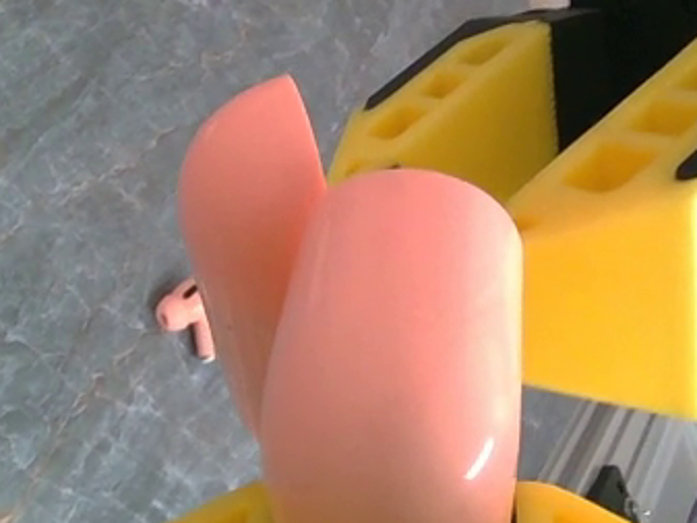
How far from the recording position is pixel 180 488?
306 millimetres

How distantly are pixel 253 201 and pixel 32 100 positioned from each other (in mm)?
237

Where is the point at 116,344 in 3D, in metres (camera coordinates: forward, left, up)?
(0.296, 0.082, -0.029)

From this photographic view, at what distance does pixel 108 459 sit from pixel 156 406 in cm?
2.7

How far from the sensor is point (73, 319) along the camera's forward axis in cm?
28.4

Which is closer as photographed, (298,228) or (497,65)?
(298,228)

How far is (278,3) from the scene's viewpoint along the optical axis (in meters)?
0.397

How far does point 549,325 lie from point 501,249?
0.132 ft

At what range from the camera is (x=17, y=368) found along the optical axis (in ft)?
0.873

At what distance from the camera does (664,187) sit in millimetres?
97

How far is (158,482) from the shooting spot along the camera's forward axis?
29.9cm

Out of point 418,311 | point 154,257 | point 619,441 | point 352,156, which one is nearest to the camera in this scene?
point 418,311

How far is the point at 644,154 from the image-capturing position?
105mm

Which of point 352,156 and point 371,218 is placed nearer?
point 371,218

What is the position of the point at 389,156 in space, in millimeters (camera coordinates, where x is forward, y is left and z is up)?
(138, -7, 18)

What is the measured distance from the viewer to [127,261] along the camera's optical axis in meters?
0.305

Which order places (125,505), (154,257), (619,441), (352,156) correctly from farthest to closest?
1. (619,441)
2. (154,257)
3. (125,505)
4. (352,156)

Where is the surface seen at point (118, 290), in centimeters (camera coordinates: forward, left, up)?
(30.0, 8.3, -1.0)

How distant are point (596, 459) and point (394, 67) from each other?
0.323 m

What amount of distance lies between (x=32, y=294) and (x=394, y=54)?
27.0 centimetres

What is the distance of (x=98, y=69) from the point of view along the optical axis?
0.309m

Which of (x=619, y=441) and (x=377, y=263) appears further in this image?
(x=619, y=441)

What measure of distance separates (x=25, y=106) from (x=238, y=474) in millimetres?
160
